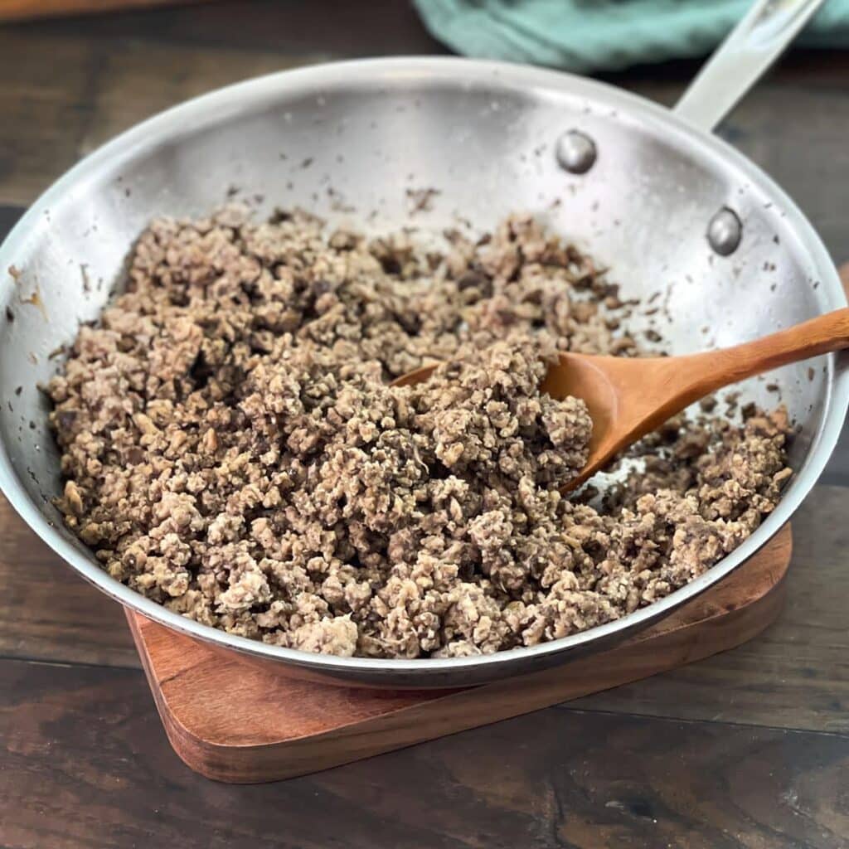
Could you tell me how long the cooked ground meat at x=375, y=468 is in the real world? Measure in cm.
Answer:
24.3 centimetres
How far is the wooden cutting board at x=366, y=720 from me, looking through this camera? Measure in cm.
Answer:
54.1 centimetres
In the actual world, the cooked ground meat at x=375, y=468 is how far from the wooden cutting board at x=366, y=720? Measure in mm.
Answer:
81 millimetres
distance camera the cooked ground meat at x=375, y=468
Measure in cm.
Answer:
54.0 centimetres
